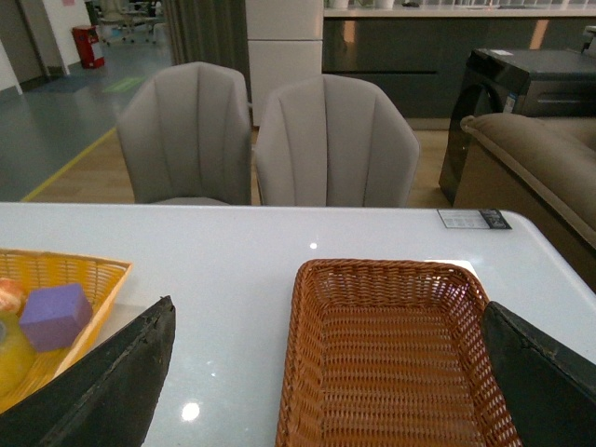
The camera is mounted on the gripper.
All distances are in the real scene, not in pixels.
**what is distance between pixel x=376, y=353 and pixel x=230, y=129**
87.3 cm

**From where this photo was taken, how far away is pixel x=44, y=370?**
46.3 cm

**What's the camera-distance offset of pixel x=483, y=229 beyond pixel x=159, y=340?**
68.2 cm

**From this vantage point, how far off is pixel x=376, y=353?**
48.5 cm

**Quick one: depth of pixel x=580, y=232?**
99.3 cm

